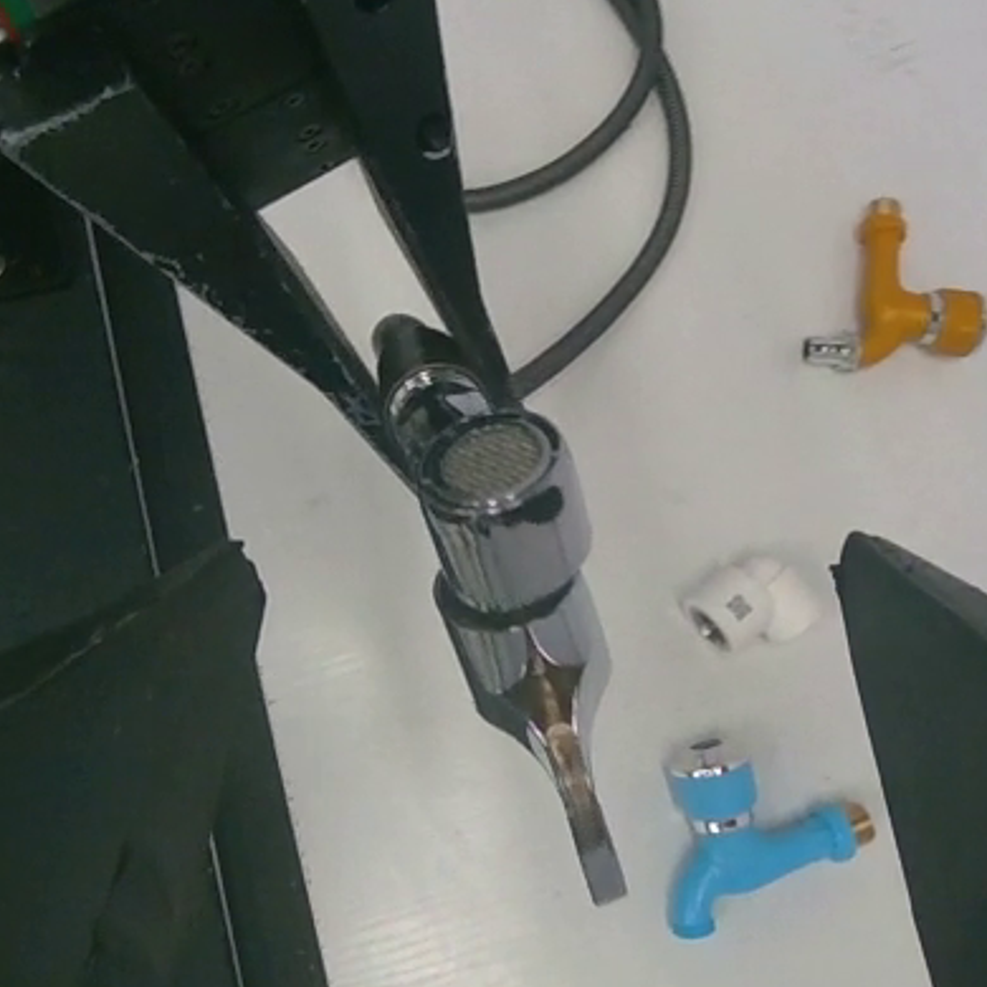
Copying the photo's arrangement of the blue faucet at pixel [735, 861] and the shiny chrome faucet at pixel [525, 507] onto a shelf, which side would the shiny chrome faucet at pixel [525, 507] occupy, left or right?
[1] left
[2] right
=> 1
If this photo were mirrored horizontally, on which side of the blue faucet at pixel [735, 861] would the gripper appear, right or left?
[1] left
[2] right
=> 2
